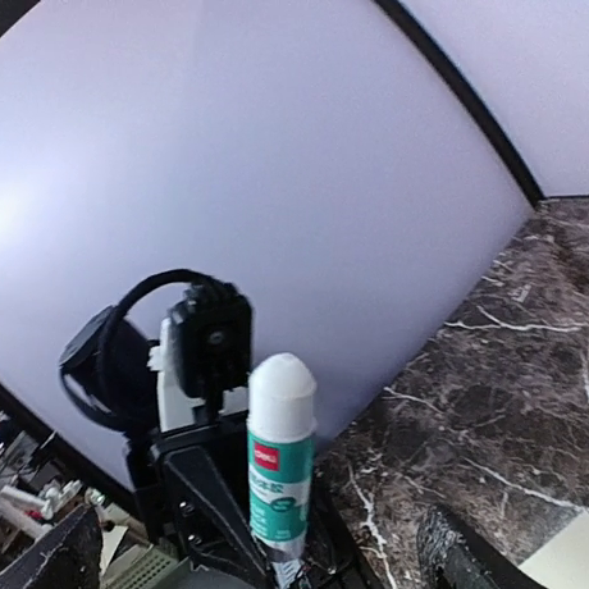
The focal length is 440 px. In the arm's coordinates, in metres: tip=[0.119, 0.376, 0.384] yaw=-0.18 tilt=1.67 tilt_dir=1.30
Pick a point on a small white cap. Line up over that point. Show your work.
Small white cap: pixel (283, 383)
Going straight down, the gripper lands: below the image
Gap right in the image ≈ 0.013 m
Gap up in the image ≈ 0.054 m
Image right, in the arm's axes = (cos(yaw), sin(yaw)) = (cos(-0.18), sin(-0.18)) = (0.984, -0.179)
Image up, in the arm's axes = (-sin(yaw), cos(yaw)) = (0.179, 0.984)
Move = gap right · image right + gap up · image up = 0.013 · (0.984, -0.179) + 0.054 · (0.179, 0.984) = (0.022, 0.051) m
Goal = tip + move = (0.119, 0.376) + (0.022, 0.051) = (0.141, 0.427) m
Distance to move = √(0.022² + 0.051²) = 0.056 m
Already lined up (within 0.02 m)? 0.056 ≥ 0.02, so no
